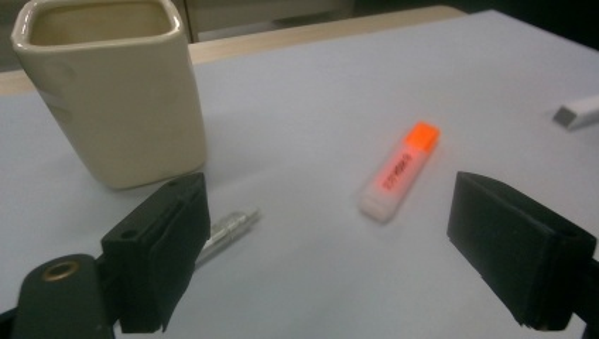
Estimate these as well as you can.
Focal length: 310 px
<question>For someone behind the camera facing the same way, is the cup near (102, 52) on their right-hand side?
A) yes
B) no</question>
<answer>B) no</answer>
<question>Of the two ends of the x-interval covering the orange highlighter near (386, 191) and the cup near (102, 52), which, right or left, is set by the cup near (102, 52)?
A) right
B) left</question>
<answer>B) left</answer>
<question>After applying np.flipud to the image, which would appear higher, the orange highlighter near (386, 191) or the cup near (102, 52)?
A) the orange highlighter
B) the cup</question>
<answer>A) the orange highlighter</answer>
